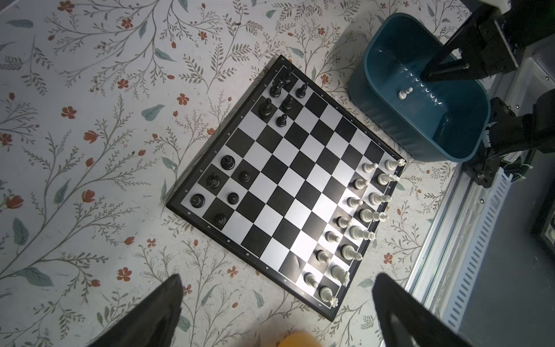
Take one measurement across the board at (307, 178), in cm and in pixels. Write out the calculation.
Physical span: about 27.8 cm
Edges: (248, 263), (352, 115)
Span in the image = sqrt((352 - 248)^2 + (263 - 115)^2) = 181 px
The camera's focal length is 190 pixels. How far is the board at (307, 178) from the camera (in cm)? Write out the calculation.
Depth = focal length * physical span / span in the image = 190 * 27.8 / 181 = 29.2 cm
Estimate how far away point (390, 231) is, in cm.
34.4
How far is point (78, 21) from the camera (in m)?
0.274
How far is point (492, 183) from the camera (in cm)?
41.2
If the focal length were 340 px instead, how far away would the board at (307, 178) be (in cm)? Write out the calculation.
Depth = focal length * physical span / span in the image = 340 * 27.8 / 181 = 52.2 cm
